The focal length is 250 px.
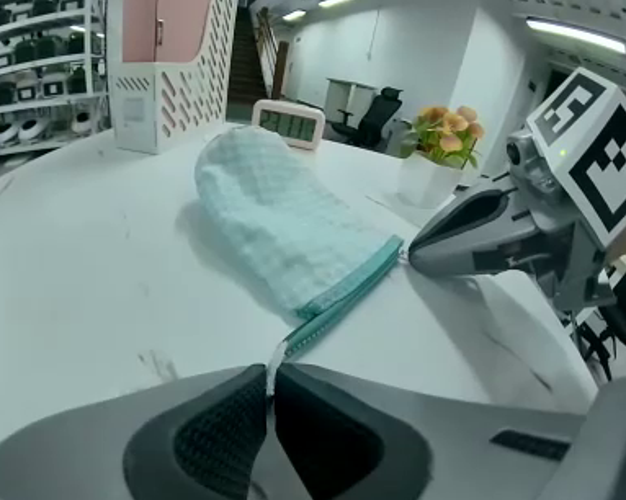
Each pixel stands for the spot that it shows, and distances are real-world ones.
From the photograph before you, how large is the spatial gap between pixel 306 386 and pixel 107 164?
13.46 inches

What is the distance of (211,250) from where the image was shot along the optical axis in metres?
0.170

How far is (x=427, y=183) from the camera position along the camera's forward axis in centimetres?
32.4

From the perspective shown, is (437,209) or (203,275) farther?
(437,209)

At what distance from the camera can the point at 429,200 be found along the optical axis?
0.342 meters

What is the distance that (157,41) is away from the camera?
0.208 m

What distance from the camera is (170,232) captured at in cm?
17.3

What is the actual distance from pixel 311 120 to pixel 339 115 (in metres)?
3.555

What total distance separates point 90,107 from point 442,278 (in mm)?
2952

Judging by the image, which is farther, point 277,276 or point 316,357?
point 277,276

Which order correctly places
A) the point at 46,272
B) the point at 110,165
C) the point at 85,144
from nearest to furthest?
the point at 46,272 → the point at 110,165 → the point at 85,144

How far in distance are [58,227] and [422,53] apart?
3947 mm

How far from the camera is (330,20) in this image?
3.672 m

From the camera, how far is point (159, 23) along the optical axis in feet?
0.641

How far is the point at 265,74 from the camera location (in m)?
4.086

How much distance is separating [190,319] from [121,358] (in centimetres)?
4.2

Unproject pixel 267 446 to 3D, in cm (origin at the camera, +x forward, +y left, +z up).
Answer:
(10.0, 1.8, -9.6)

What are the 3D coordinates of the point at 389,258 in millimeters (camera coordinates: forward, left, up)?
(198, -62, -7)

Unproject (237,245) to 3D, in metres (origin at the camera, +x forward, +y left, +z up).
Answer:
(0.166, 0.052, 0.003)

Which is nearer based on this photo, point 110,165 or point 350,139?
point 110,165

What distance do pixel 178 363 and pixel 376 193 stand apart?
32.5cm

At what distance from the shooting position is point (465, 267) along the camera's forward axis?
17.8 cm

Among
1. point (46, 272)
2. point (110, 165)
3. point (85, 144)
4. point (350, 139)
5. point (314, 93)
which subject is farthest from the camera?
point (314, 93)
